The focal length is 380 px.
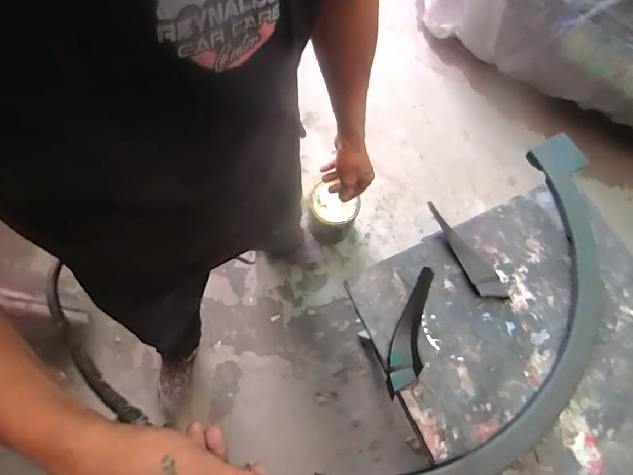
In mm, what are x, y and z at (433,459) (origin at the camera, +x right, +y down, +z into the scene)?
(194, 369, 639)

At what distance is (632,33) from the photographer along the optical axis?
115.7 centimetres

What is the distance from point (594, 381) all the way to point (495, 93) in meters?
1.249

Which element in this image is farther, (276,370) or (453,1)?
(453,1)

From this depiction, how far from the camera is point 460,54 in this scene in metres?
1.653

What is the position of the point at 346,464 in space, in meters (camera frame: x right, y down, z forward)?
(0.090, 0.673, 1.139)

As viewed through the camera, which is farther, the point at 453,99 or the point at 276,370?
the point at 453,99

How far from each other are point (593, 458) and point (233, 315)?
3.241 ft

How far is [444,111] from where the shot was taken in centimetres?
151.8

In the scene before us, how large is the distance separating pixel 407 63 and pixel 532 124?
1.778 feet

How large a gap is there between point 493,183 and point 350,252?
604 mm

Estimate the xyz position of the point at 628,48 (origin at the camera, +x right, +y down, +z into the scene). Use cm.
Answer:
(95.3, -57.6, 117.6)

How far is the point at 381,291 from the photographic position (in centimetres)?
71.3

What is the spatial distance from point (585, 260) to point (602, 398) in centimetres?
24.4

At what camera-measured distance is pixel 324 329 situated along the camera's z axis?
1.273 metres

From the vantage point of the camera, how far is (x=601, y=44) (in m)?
1.223

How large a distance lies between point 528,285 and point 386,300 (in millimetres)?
273

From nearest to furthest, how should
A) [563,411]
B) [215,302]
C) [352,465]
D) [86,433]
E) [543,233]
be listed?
[86,433], [563,411], [543,233], [352,465], [215,302]

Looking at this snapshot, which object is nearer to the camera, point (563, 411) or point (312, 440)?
point (563, 411)

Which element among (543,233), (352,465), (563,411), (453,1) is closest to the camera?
(563,411)

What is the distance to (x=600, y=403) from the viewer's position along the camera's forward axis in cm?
66.6

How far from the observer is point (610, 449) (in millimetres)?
642

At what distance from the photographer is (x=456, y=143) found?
4.818 feet
